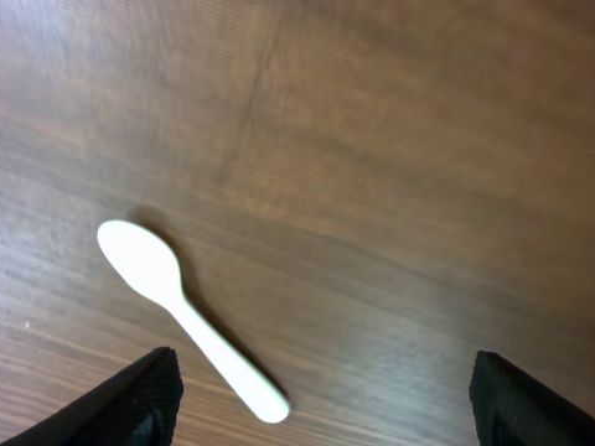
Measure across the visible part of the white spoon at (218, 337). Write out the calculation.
Physical size ≈ 15.8 cm
Opposite edges: (106, 222), (288, 409)
Apparent size = √((288 - 106)² + (409 - 222)²) = 261 px
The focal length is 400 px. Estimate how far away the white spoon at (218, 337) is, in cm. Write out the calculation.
Distance from the camera = focal length × physical size / apparent size = 400 × 15.8 / 261 = 24.2 cm
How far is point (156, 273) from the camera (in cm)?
22.4
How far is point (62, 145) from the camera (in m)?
0.210
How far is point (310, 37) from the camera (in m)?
0.194
